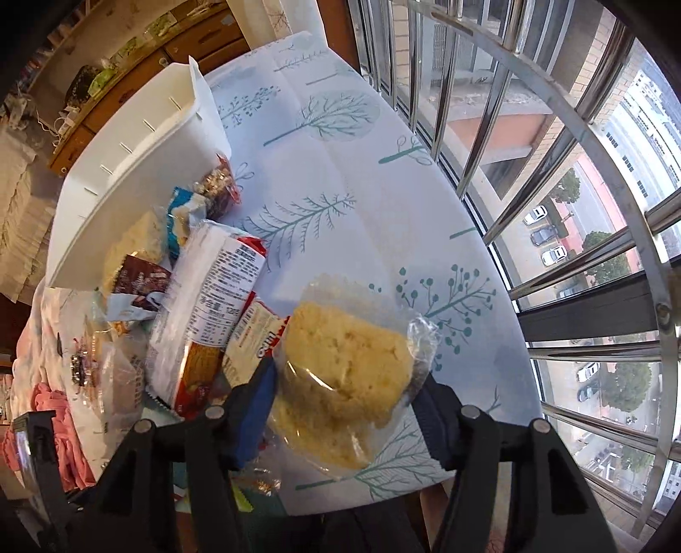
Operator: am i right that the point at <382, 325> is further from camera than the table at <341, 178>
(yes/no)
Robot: no
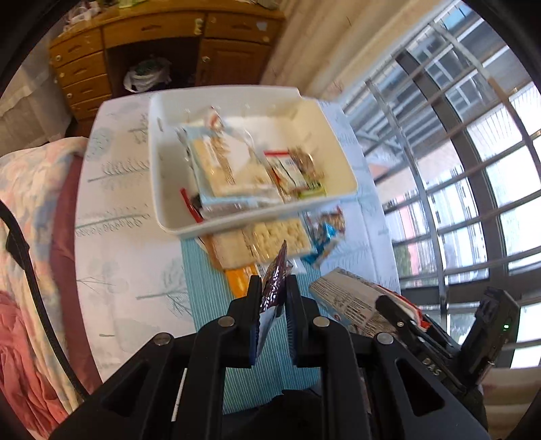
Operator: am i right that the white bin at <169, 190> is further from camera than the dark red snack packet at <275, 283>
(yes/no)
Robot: yes
